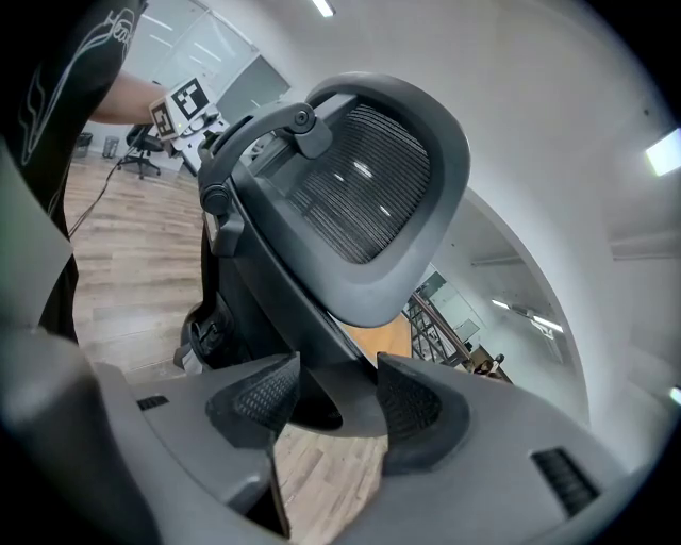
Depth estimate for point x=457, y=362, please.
1.31 m
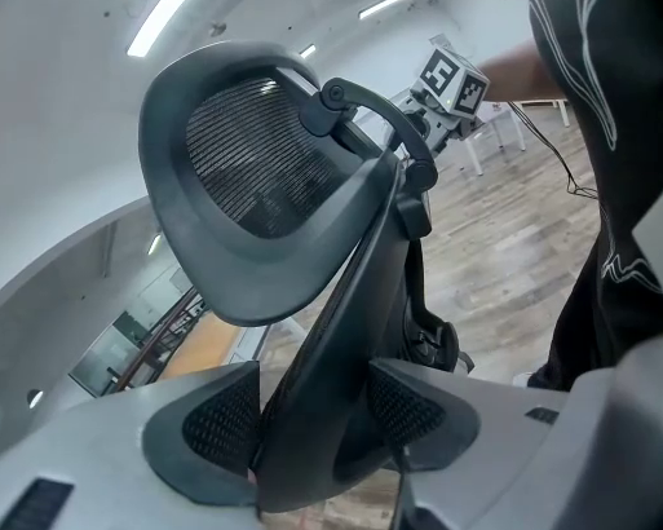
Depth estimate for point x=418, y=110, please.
0.27 m
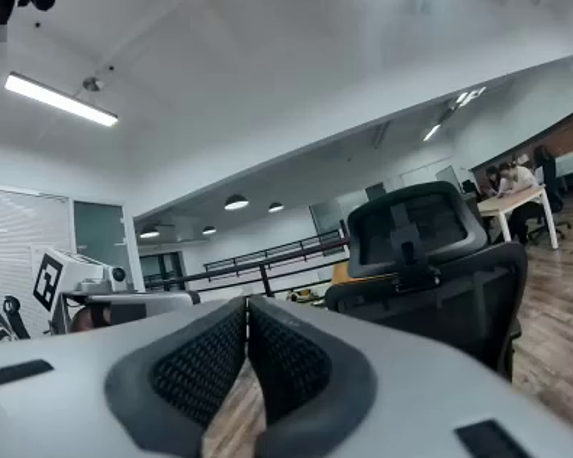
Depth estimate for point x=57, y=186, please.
1.86 m
